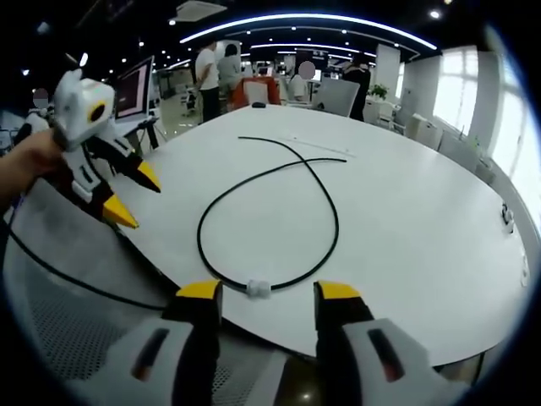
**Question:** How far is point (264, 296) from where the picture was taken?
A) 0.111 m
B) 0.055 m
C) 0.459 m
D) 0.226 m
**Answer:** D

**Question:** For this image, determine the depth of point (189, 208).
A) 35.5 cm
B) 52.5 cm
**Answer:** A

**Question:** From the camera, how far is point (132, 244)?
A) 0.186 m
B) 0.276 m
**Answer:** B

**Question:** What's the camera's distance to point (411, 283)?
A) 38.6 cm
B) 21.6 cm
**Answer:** B

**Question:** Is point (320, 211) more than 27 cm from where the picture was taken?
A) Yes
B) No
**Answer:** A

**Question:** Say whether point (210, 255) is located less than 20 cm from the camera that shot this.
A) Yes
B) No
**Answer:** B

